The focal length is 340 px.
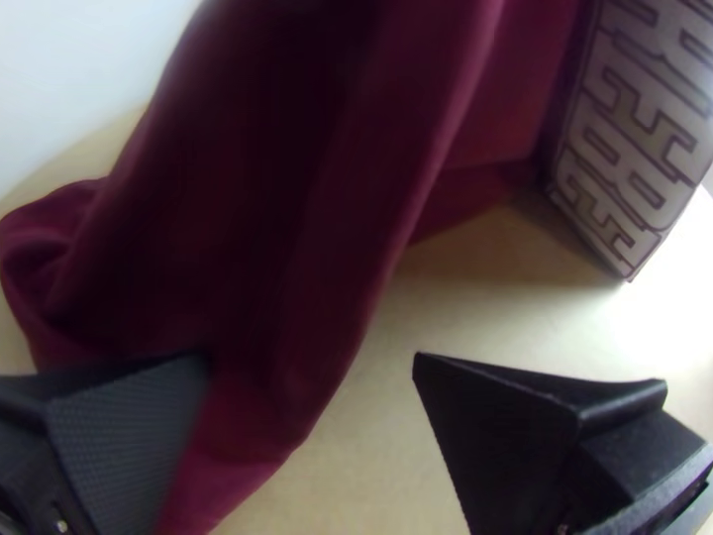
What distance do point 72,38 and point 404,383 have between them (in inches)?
16.98

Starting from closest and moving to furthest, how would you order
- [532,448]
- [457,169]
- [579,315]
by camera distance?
[532,448], [579,315], [457,169]

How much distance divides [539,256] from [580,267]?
3.8 cm

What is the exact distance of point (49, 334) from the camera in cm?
12.4

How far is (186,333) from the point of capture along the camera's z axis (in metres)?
0.144

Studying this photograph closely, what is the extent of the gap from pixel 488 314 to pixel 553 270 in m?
0.063

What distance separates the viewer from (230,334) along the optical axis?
144mm

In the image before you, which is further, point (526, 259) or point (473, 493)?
point (526, 259)

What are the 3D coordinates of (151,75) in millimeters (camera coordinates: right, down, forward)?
(-239, -237, 310)

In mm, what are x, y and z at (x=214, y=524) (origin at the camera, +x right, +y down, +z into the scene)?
(-54, 106, 101)

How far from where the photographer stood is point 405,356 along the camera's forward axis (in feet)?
0.512

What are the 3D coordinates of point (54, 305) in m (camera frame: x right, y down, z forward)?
(-0.161, 0.020, 0.130)

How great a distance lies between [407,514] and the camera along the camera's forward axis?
11.8 centimetres

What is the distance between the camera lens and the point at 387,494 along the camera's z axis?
0.400ft

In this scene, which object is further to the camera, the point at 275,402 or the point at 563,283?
the point at 563,283

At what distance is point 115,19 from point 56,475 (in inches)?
16.35

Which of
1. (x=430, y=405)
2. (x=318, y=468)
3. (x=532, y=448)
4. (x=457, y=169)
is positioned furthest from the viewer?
(x=457, y=169)

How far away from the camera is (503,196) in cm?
22.1

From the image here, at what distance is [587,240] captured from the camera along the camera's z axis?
0.210m

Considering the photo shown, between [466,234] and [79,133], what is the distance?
16.57 inches

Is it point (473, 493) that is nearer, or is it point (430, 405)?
point (473, 493)

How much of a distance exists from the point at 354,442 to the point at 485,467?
7.8 centimetres

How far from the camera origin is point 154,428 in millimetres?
64
